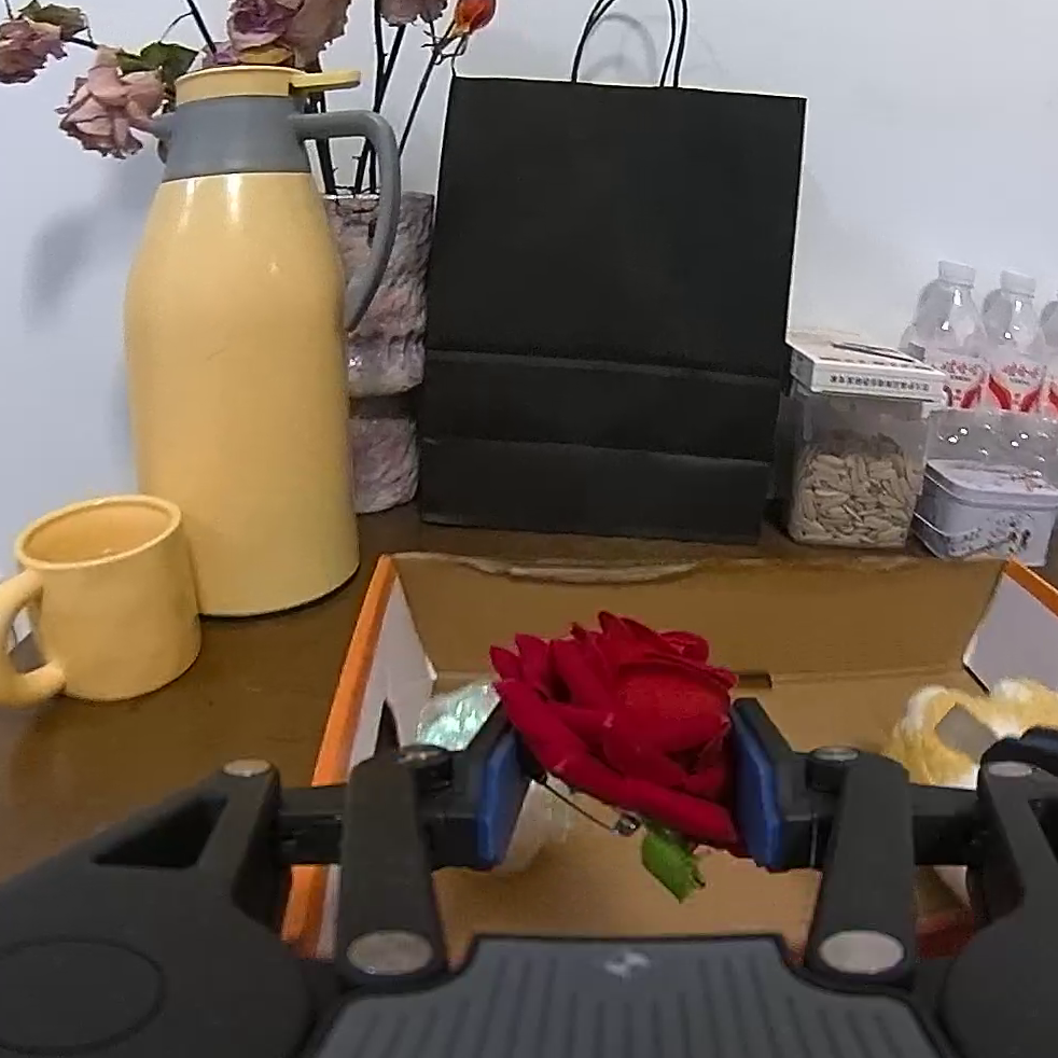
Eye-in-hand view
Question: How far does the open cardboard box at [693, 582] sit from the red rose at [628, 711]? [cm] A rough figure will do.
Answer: 26 cm

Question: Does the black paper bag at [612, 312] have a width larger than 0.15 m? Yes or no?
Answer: Yes

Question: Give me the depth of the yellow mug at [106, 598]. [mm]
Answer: 318 mm

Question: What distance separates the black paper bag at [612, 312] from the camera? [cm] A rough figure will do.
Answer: 54 cm

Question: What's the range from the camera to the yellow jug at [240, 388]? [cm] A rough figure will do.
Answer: 39 cm

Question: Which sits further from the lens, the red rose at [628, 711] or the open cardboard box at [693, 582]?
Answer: The open cardboard box

